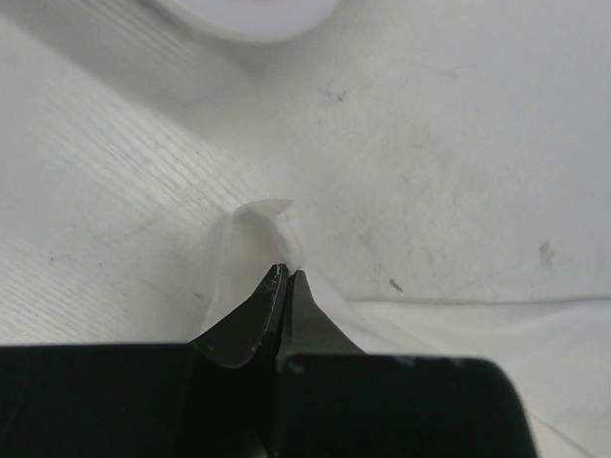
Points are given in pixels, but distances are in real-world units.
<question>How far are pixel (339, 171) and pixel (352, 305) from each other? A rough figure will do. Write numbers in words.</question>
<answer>Eight centimetres</answer>
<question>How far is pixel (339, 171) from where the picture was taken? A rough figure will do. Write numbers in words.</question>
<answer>Twenty-four centimetres</answer>
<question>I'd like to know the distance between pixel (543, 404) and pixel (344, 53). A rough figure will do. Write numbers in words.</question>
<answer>Twenty-nine centimetres</answer>
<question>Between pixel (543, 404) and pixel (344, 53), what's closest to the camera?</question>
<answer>Pixel (344, 53)</answer>
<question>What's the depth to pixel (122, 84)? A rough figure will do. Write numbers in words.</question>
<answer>Twenty centimetres</answer>
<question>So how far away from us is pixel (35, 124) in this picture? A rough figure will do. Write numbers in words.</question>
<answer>Nineteen centimetres</answer>
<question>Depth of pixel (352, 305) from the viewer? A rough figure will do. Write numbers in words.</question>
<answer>Twenty-four centimetres</answer>
